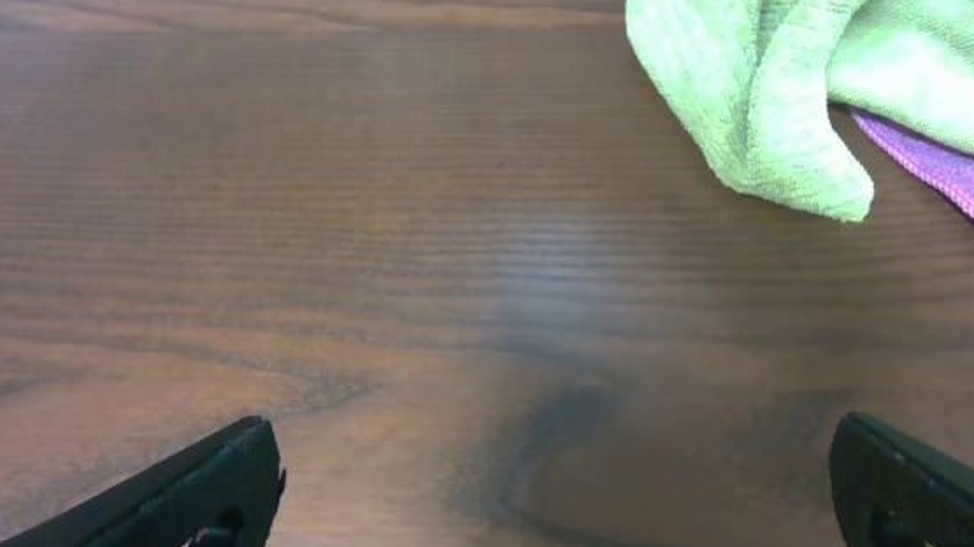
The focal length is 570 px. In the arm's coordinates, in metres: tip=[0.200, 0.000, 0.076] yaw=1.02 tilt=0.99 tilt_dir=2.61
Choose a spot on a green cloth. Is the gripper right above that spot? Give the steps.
Green cloth: pixel (943, 32)
Spot straight below the gripper: (551, 522)
Gap right in the picture ≈ 0.155 m
Gap up in the picture ≈ 0.172 m
Picture right, in the arm's axes = (cos(yaw), sin(yaw)) = (cos(1.02), sin(1.02)) = (0.523, 0.852)
Picture up, in the arm's axes = (-sin(yaw), cos(yaw)) = (-0.852, 0.523)
Move = gap right × picture right + gap up × picture up = 0.155 × (0.523, 0.852) + 0.172 × (-0.852, 0.523) = (-0.065, 0.222) m
Target = tip + move = (0.200, 0.000) + (-0.065, 0.222) = (0.135, 0.222) m
Length of the move = √((-0.065)² + 0.222²) = 0.231 m
Lined up (within 0.02 m)? 0.231 ≥ 0.02, so no
